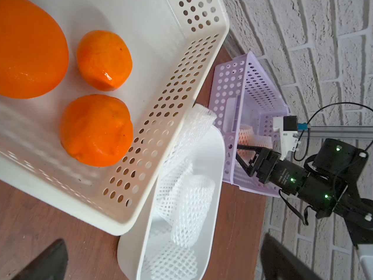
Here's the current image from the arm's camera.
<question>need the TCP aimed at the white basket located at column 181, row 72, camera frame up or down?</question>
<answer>Up</answer>
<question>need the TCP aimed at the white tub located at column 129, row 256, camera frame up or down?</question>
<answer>Down</answer>
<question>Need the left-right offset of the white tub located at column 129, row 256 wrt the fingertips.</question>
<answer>Left 4.5 cm</answer>
